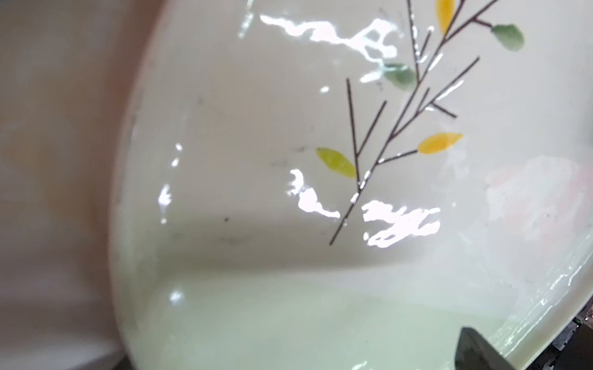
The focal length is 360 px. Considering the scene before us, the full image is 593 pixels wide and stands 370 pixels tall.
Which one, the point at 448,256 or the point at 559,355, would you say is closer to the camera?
the point at 448,256

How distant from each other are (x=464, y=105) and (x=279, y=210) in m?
0.058

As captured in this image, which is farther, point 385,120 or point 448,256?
point 448,256

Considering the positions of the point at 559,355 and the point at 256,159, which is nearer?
the point at 256,159

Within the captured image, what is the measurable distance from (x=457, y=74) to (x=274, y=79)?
0.051 meters

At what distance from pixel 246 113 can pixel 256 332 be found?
6.0cm

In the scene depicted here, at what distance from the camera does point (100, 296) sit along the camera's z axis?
0.083 m

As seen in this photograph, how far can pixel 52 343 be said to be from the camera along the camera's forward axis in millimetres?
83

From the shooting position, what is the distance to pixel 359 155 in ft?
0.290

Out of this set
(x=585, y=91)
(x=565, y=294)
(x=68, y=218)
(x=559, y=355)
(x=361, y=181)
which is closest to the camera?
(x=68, y=218)

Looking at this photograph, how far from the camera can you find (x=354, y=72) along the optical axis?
2.96 inches

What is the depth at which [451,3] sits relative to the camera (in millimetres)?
77

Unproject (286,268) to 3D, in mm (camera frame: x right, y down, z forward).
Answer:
(-2, 20, 97)

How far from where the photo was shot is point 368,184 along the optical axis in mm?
95

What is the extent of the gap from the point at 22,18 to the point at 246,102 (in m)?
0.035

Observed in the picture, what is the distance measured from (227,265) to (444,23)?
0.243 ft

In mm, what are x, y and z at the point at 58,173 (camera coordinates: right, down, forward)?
(-42, -2, 66)

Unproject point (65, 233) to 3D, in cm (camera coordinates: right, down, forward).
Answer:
(-4.4, 0.8, 7.3)

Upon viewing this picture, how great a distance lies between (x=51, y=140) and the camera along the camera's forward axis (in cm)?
6.3

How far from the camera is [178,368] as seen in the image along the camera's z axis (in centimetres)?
9.2

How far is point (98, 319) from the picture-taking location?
0.281ft

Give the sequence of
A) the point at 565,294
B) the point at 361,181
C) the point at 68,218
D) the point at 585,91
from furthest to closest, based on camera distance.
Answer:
the point at 565,294 > the point at 585,91 > the point at 361,181 > the point at 68,218
